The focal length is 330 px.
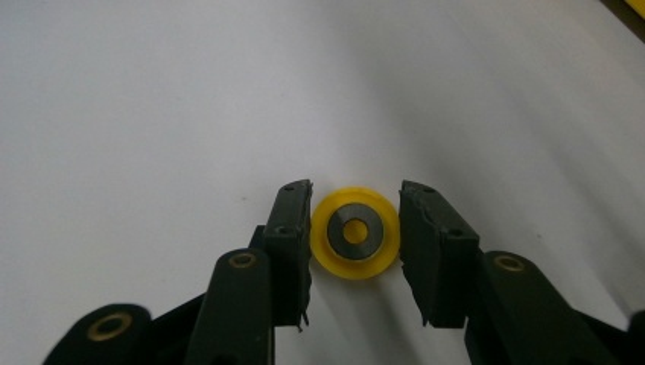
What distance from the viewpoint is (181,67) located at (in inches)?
5.45

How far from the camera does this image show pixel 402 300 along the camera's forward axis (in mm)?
109

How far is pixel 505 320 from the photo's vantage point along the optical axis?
51 millimetres

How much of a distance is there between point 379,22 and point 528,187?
0.298 feet

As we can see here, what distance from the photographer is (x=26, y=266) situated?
115 mm

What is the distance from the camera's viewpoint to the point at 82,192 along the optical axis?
0.402ft

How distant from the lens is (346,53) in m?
0.139

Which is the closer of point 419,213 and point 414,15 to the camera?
point 419,213

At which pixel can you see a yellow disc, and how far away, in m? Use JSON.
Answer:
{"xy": [355, 233], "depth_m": 0.092}

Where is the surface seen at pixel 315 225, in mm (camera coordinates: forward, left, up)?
(92, 2, -12)

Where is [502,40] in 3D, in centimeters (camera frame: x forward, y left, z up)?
(13.9, -7.7, 6.0)

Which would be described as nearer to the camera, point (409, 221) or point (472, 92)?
point (409, 221)

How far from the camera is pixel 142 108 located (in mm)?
133

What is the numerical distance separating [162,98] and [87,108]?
0.031 meters

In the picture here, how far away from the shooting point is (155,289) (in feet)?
0.366

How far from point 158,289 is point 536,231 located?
0.430ft

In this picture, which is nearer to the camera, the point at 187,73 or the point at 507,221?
the point at 507,221

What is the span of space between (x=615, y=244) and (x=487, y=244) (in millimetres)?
44
